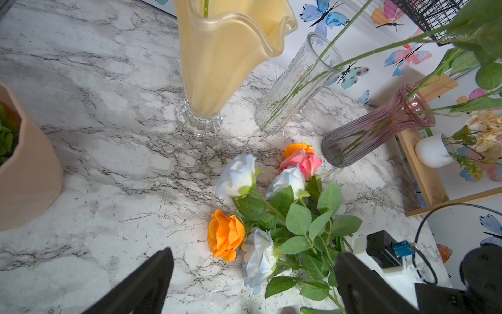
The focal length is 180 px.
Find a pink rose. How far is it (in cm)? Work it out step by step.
Position in the image: (306, 159)
Endpoints: (287, 157), (317, 168)
Span in the image = sqrt((317 - 287)^2 + (168 - 157)^2) = 32 px
Real span: about 6.1 cm
Distance = focal length * real span / span in the image = 180 * 6.1 / 32 = 34.3 cm
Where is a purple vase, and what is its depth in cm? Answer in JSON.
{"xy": [349, 142], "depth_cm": 42.0}
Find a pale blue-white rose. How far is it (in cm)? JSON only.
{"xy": [260, 261], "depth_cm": 25.1}
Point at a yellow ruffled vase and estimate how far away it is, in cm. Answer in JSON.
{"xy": [227, 41], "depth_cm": 16.9}
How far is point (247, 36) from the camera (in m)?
0.165
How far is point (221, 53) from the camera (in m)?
0.181
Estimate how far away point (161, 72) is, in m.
0.355
